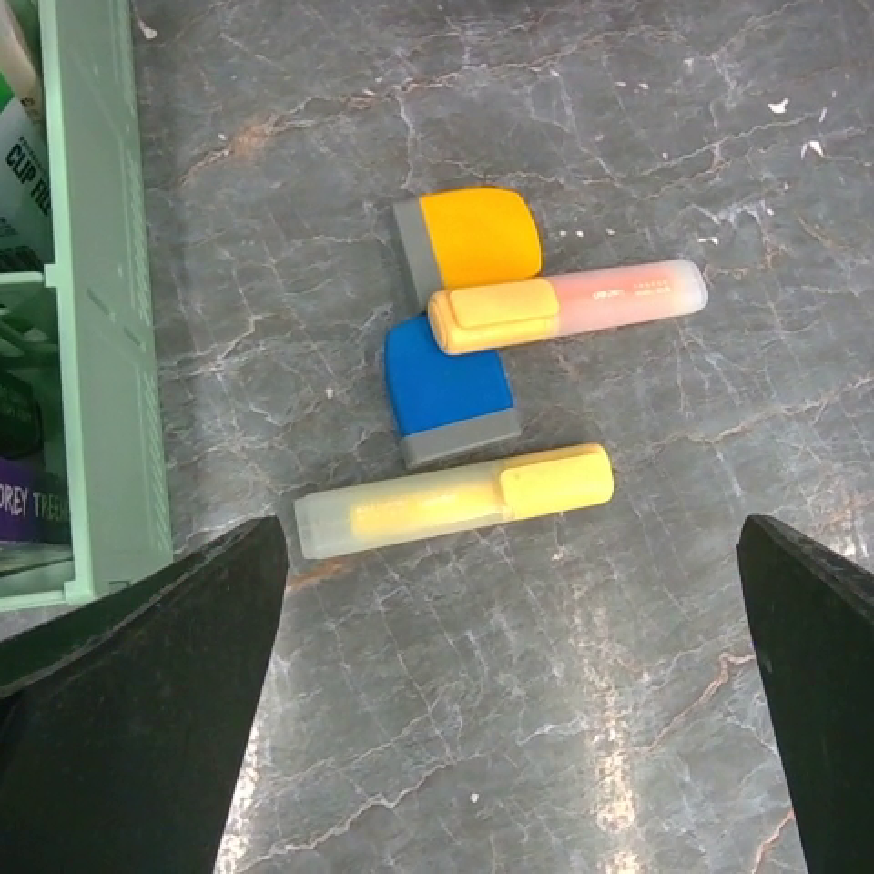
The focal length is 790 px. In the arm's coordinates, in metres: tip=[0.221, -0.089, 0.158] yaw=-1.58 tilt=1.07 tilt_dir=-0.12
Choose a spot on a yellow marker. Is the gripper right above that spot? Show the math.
Yellow marker: at (457, 501)
Where the gripper would land: (434, 560)
Gap right in the image ≈ 0.007 m
Gap up in the image ≈ 0.020 m
Image right, in the arm's axes = (cos(yaw), sin(yaw)) = (cos(-1.58), sin(-1.58)) = (-0.009, -1.000)
Image up, in the arm's axes = (-sin(yaw), cos(yaw)) = (1.000, -0.009)
Move = gap right × image right + gap up × image up = 0.007 × (-0.009, -1.000) + 0.020 × (1.000, -0.009) = (0.020, -0.007) m
Target = tip + move = (0.221, -0.089) + (0.020, -0.007) = (0.241, -0.096) m
Distance to move = √(0.020² + (-0.007)²) = 0.021 m
Lined up (within 0.02 m)? 0.021 ≥ 0.02, so no
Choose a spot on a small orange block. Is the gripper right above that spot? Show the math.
Small orange block: at (481, 233)
Where the gripper would land: (434, 560)
Gap right in the image ≈ 0.013 m
Gap up in the image ≈ 0.120 m
Image right, in the arm's axes = (cos(yaw), sin(yaw)) = (cos(-1.58), sin(-1.58)) = (-0.009, -1.000)
Image up, in the arm's axes = (-sin(yaw), cos(yaw)) = (1.000, -0.009)
Move = gap right × image right + gap up × image up = 0.013 × (-0.009, -1.000) + 0.120 × (1.000, -0.009) = (0.120, -0.014) m
Target = tip + move = (0.221, -0.089) + (0.120, -0.014) = (0.341, -0.103) m
Distance to move = √(0.120² + (-0.014)²) = 0.121 m
Lined up (within 0.02 m)? 0.121 ≥ 0.02, so no
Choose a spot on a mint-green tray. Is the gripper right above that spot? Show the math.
Mint-green tray: at (111, 365)
Where the gripper would land: (434, 560)
Gap right in the image ≈ -0.101 m
Gap up in the image ≈ 0.054 m
Image right, in the arm's axes = (cos(yaw), sin(yaw)) = (cos(-1.58), sin(-1.58)) = (-0.009, -1.000)
Image up, in the arm's axes = (-sin(yaw), cos(yaw)) = (1.000, -0.009)
Move = gap right × image right + gap up × image up = -0.101 × (-0.009, -1.000) + 0.054 × (1.000, -0.009) = (0.055, 0.101) m
Target = tip + move = (0.221, -0.089) + (0.055, 0.101) = (0.276, 0.012) m
Distance to move = √(0.055² + 0.101²) = 0.115 m
Lined up (within 0.02 m)? 0.115 ≥ 0.02, so no
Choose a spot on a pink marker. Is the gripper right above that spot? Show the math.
Pink marker: at (594, 301)
Where the gripper would land: (434, 560)
Gap right in the image ≈ 0.056 m
Gap up in the image ≈ 0.096 m
Image right, in the arm's axes = (cos(yaw), sin(yaw)) = (cos(-1.58), sin(-1.58)) = (-0.009, -1.000)
Image up, in the arm's axes = (-sin(yaw), cos(yaw)) = (1.000, -0.009)
Move = gap right × image right + gap up × image up = 0.056 × (-0.009, -1.000) + 0.096 × (1.000, -0.009) = (0.095, -0.057) m
Target = tip + move = (0.221, -0.089) + (0.095, -0.057) = (0.316, -0.146) m
Distance to move = √(0.095² + (-0.057)²) = 0.111 m
Lined up (within 0.02 m)? 0.111 ≥ 0.02, so no
